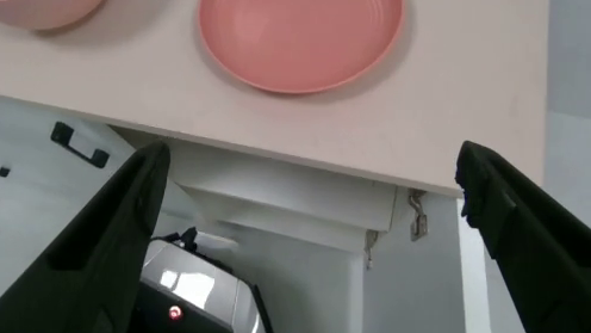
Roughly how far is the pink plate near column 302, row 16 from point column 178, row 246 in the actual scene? About 0.646 m.
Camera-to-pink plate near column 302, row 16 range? About 0.344 m.
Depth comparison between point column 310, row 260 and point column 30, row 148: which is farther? Point column 310, row 260.
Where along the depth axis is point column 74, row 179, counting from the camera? About 0.777 m.
